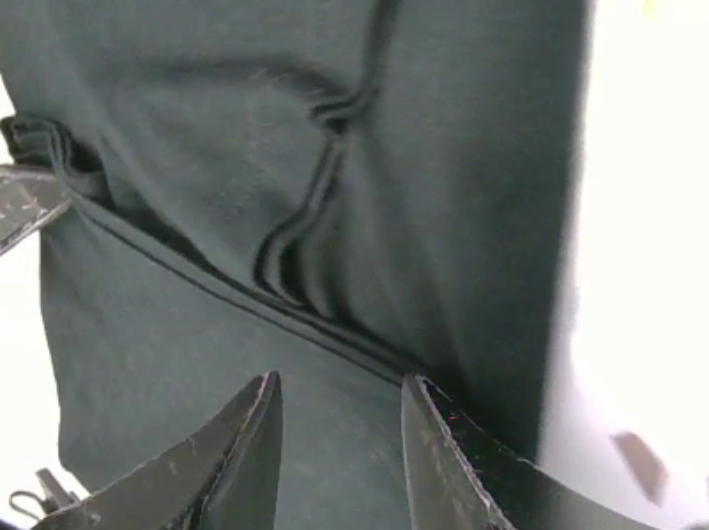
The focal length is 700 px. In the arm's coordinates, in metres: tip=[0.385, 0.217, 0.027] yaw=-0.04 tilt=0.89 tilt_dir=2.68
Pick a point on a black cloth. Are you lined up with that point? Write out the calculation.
Black cloth: at (299, 135)
Where the gripper would land if lowered vertically: (379, 367)
Error right in the picture ≈ -0.026 m
Error up in the picture ≈ 0.047 m
Picture right, in the arm's axes = (cos(yaw), sin(yaw)) = (cos(-0.04), sin(-0.04)) = (0.999, -0.040)
Picture up, in the arm's axes = (-sin(yaw), cos(yaw)) = (0.040, 0.999)
Move = error right * picture right + error up * picture up = -0.026 * (0.999, -0.040) + 0.047 * (0.040, 0.999) = (-0.024, 0.048) m
New position = tip + move = (0.385, 0.217) + (-0.024, 0.048) = (0.361, 0.265) m
Distance to move = sqrt((-0.024)^2 + 0.048^2) = 0.054 m
Lined up (within 0.02 m)? 0.054 >= 0.02, so no
